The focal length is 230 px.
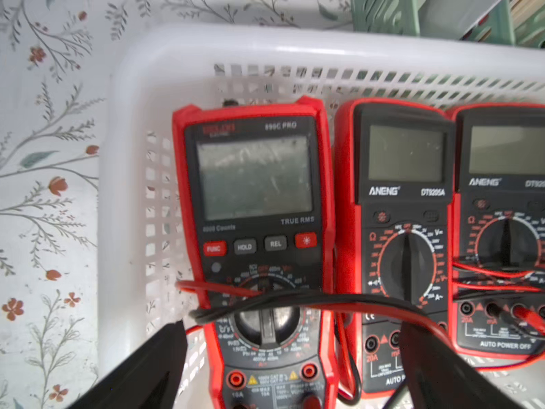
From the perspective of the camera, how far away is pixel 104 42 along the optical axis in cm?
23.0

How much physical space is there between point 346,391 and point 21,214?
0.300 m

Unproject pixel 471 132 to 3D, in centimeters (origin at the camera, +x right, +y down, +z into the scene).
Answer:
(15.0, -5.1, 16.1)

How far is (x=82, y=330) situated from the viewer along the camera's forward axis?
0.219m

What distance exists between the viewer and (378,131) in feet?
0.466

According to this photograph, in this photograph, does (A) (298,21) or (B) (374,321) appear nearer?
(B) (374,321)

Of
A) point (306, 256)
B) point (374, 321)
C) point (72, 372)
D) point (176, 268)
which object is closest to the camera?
point (306, 256)

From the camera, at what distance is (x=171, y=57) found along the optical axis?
0.447 feet

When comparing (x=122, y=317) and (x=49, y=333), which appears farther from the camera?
(x=49, y=333)

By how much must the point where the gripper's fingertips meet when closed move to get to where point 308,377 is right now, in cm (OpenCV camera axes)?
(1.3, 4.1, 3.4)

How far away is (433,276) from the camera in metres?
0.152

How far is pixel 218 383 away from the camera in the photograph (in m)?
0.131

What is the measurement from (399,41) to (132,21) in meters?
0.245

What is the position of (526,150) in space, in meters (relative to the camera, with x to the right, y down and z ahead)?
(0.192, -0.038, 0.158)

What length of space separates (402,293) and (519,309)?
0.099 m

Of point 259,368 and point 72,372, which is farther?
point 72,372

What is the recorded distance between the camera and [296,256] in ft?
0.394

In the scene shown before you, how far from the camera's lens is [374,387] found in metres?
0.146

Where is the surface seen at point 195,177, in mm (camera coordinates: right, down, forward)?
(-39, -13, 120)

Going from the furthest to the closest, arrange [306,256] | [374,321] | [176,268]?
1. [176,268]
2. [374,321]
3. [306,256]

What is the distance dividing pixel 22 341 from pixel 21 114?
187mm

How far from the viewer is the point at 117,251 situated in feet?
0.414

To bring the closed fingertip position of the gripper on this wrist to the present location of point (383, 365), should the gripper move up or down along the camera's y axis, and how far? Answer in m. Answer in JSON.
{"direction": "down", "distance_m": 0.050}

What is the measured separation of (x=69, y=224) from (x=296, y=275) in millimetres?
220

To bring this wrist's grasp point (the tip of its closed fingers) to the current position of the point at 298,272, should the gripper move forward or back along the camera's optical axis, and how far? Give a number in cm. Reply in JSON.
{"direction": "forward", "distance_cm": 2.6}

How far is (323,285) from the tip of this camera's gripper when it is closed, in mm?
36

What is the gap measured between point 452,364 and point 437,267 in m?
0.110
